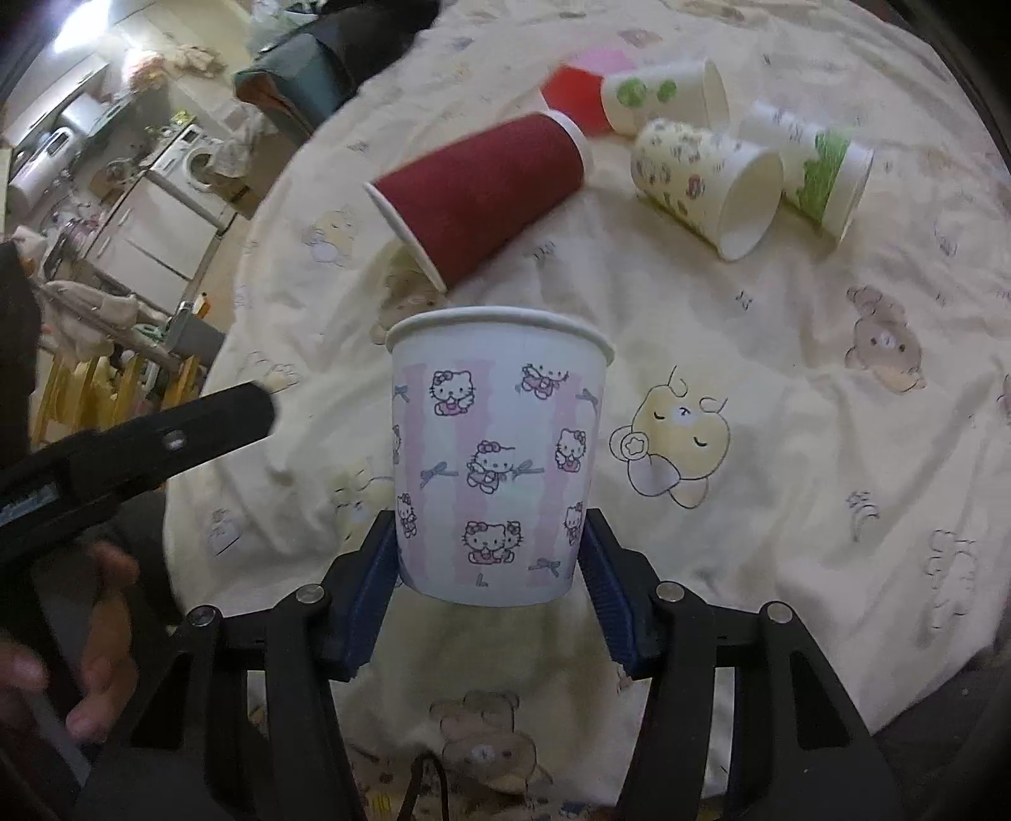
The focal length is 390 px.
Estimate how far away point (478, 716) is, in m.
0.137
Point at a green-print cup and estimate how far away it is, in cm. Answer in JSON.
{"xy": [640, 103], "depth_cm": 18.1}
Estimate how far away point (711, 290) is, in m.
0.167
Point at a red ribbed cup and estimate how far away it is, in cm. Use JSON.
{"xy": [461, 201], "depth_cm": 18.5}
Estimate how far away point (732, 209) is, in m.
0.142
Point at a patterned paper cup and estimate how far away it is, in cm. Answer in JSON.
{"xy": [496, 391], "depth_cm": 8.3}
